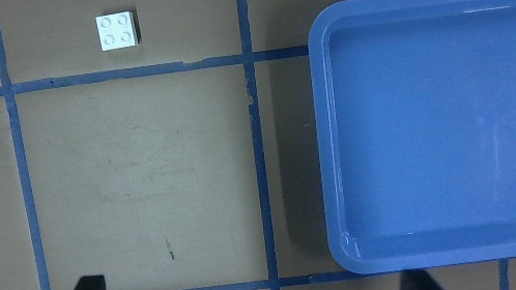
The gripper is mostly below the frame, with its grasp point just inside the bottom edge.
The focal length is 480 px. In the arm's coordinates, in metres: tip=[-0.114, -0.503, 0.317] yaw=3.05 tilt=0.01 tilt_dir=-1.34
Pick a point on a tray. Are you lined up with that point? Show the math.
Tray: pixel (427, 77)
Where the gripper would land: (227, 134)
Offset right in the image ~ 0.196 m
Offset up in the image ~ 0.053 m
Image right, in the arm's axes = (cos(yaw), sin(yaw)) = (cos(3.05), sin(3.05)) = (-0.996, 0.091)
Image up, in the arm's axes = (-sin(yaw), cos(yaw)) = (-0.091, -0.996)
Move = offset right * image right + offset up * image up = 0.196 * (-0.996, 0.091) + 0.053 * (-0.091, -0.996) = (-0.200, -0.035) m
Goal = tip + move = (-0.114, -0.503) + (-0.200, -0.035) = (-0.314, -0.538) m
Length of the move = sqrt((-0.200)**2 + (-0.035)**2) = 0.203 m
Lined up (within 0.02 m)? 0.203 >= 0.02, so no
